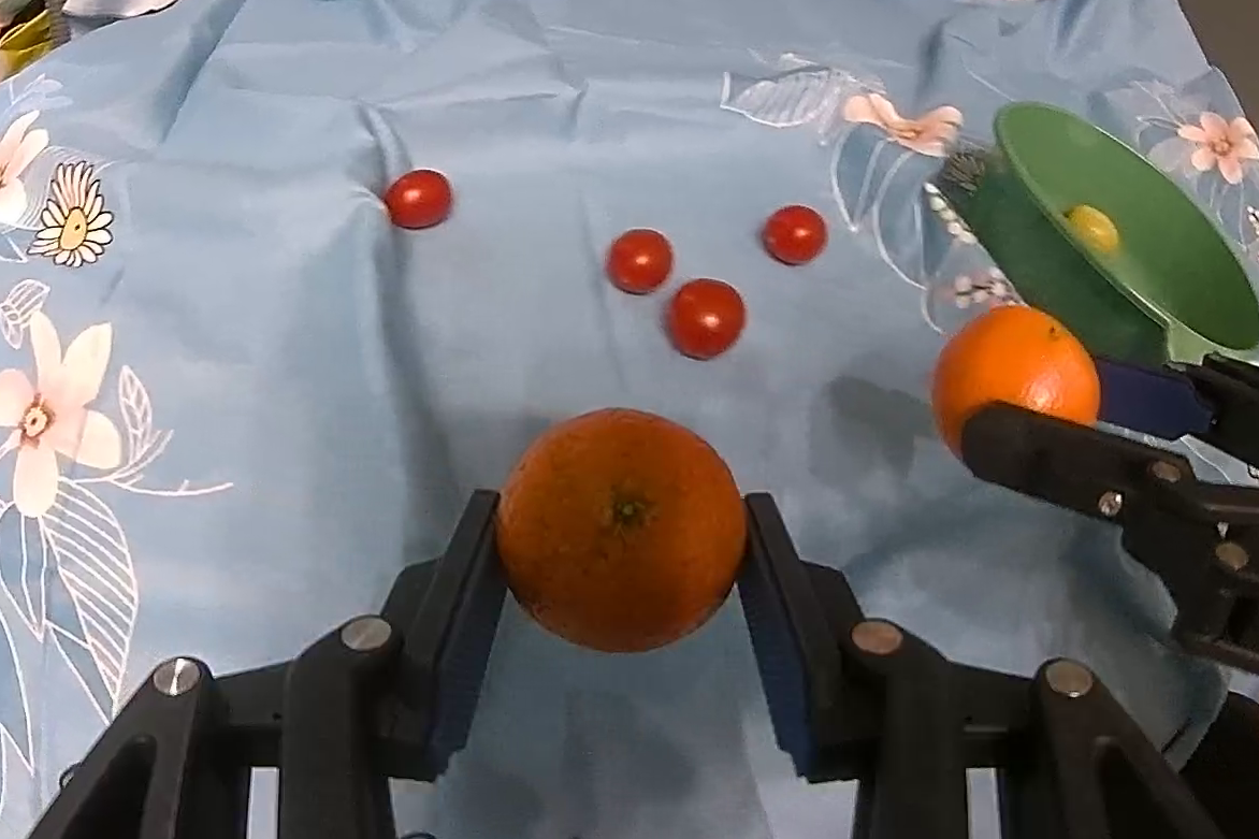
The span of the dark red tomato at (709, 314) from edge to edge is 2.9 centimetres.
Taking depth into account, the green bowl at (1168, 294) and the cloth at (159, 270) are 58.0 centimetres apart.
